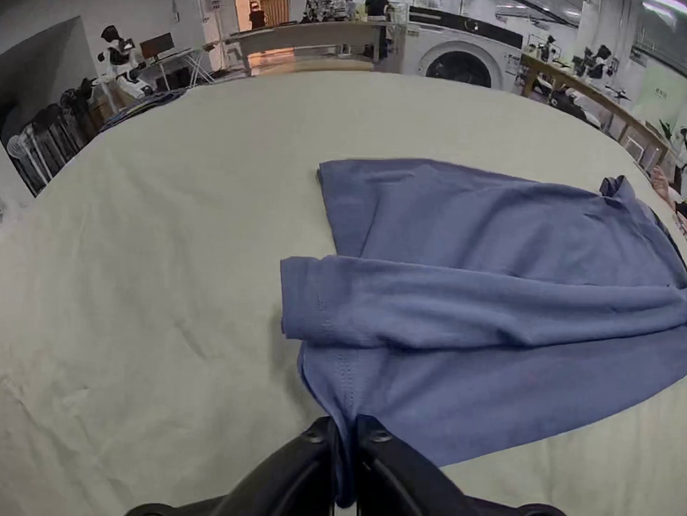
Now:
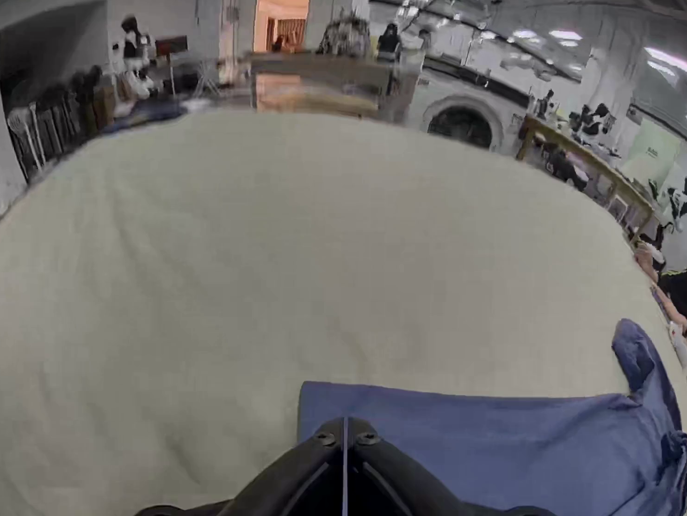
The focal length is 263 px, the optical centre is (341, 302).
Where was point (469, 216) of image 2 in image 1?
[463, 131]
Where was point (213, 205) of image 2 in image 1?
[220, 148]
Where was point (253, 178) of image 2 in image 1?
[255, 125]
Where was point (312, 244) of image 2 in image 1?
[311, 159]
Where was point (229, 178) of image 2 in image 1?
[233, 128]
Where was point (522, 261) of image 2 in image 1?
[521, 164]
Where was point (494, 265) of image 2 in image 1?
[490, 165]
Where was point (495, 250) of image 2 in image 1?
[490, 155]
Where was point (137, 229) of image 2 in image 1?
[154, 178]
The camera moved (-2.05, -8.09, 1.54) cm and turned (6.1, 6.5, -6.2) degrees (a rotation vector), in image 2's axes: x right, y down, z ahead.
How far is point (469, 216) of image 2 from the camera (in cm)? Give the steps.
Same point in image 1: (463, 131)
Lens distortion: too large to triangulate
Depth ≈ 37.4 cm
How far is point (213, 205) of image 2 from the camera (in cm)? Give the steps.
Same point in image 1: (220, 148)
Lens distortion: too large to triangulate
Depth ≈ 29.3 cm
